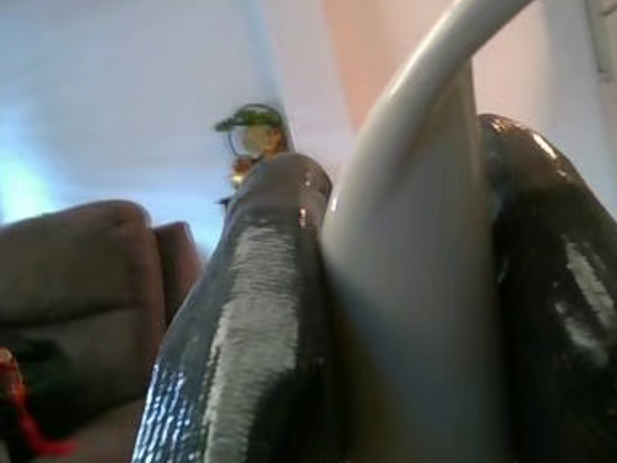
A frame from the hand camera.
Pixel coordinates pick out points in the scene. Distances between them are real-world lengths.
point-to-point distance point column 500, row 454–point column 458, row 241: 0.024 m
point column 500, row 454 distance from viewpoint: 0.070 m
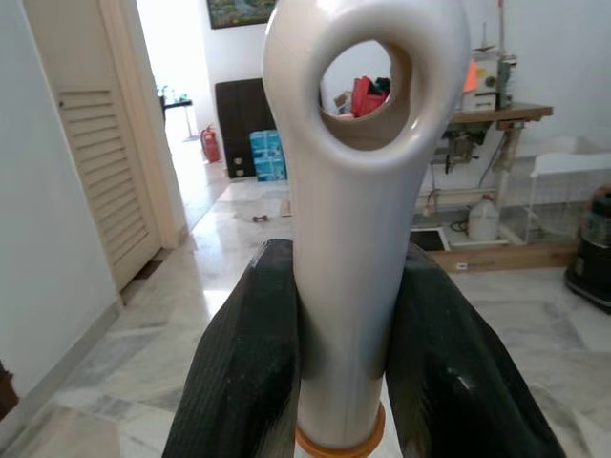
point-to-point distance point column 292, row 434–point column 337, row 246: 0.031 m
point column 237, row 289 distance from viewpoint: 0.073 m
